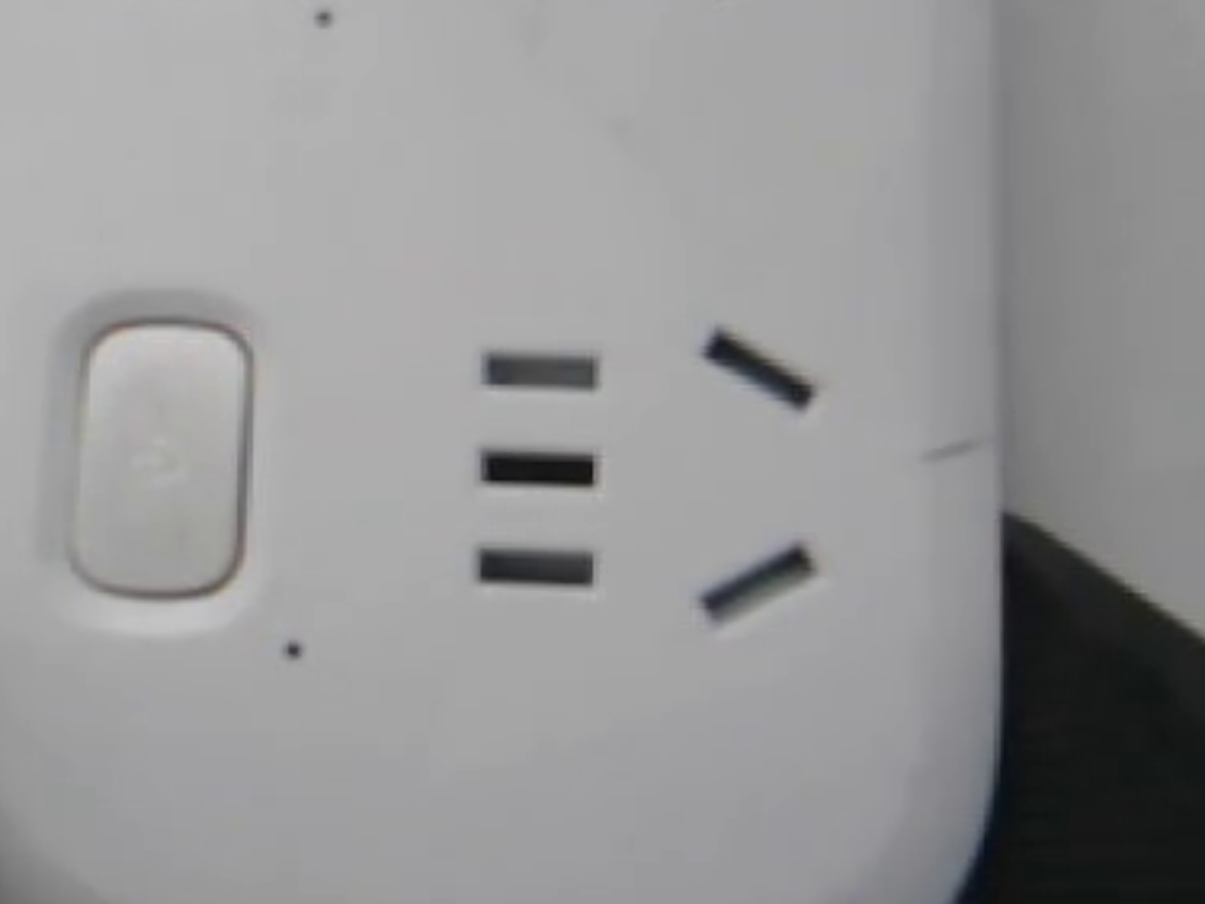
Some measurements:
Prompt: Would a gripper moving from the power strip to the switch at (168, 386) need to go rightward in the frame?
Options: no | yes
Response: no

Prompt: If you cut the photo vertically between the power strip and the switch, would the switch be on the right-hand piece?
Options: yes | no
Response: no

